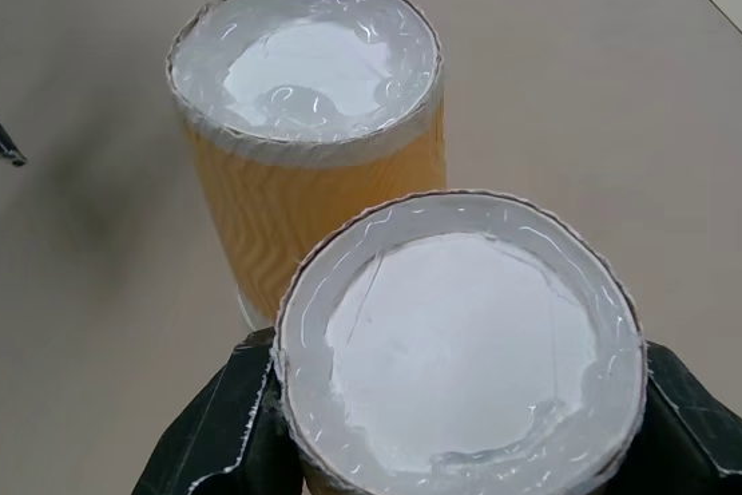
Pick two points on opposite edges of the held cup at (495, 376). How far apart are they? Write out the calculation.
Real size ~ 4.7 cm
Opposite edges: (275, 367), (646, 383)
Size in the image = sqrt((646 - 275)**2 + (383 - 367)**2) = 371 px
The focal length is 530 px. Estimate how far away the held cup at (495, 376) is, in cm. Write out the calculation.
Depth = focal length * real size / size in the image = 530 * 4.7 / 371 = 6.7 cm
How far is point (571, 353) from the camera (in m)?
0.07
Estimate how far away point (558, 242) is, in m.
0.08
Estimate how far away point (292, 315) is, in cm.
7.3
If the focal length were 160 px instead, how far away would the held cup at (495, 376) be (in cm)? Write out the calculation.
Depth = focal length * real size / size in the image = 160 * 4.7 / 371 = 2.0 cm
